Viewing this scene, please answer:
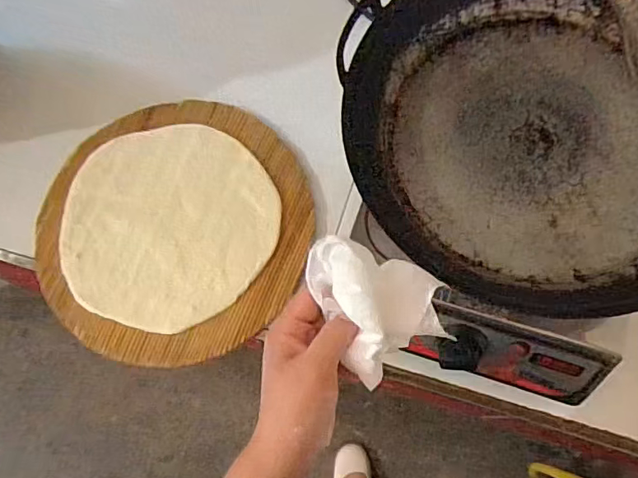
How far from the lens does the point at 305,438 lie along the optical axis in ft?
1.02

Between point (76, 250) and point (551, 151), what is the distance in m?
0.58

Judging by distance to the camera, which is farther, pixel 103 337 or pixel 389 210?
pixel 103 337

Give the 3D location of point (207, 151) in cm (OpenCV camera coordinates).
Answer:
(-15.0, -11.4, 69.1)

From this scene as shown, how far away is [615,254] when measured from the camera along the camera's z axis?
18.41 inches

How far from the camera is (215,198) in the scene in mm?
666

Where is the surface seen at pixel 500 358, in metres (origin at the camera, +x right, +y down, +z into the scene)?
(0.190, 0.127, 0.507)

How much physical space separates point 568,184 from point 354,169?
0.22 metres

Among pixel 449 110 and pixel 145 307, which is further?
pixel 145 307

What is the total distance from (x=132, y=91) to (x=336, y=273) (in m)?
0.77

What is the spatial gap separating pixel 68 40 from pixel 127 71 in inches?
3.85

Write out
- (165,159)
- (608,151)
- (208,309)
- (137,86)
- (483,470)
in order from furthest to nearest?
(483,470) > (137,86) > (165,159) > (208,309) > (608,151)

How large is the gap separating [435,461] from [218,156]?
39.58 inches

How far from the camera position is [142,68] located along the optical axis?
923 mm

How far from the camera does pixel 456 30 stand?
55.9cm

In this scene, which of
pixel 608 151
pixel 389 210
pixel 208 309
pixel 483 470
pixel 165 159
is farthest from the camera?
pixel 483 470

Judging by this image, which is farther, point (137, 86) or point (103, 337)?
point (137, 86)

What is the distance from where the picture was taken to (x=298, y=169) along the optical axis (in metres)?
0.68

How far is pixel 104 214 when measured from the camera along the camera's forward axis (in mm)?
680

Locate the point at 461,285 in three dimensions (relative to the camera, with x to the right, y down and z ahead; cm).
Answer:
(12.5, 4.2, 43.3)

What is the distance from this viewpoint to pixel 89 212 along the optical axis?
68.4 cm

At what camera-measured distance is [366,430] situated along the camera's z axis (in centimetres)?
127.2

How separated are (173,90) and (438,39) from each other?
1.850 feet
